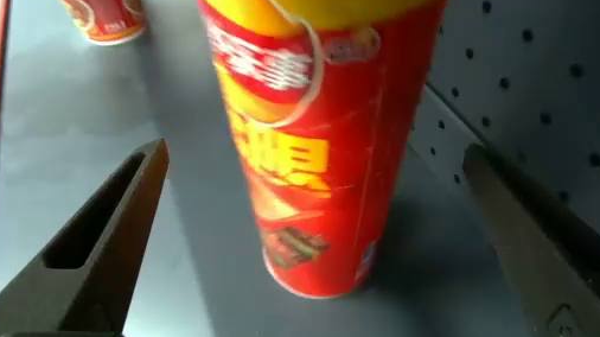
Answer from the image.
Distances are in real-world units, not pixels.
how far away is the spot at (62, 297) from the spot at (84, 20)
37.5cm
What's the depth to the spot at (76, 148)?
32.2cm
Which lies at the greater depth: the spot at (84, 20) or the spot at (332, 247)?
the spot at (84, 20)
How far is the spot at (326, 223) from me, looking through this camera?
15.2cm
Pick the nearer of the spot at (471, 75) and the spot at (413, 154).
the spot at (471, 75)
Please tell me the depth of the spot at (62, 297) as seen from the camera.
6.8cm
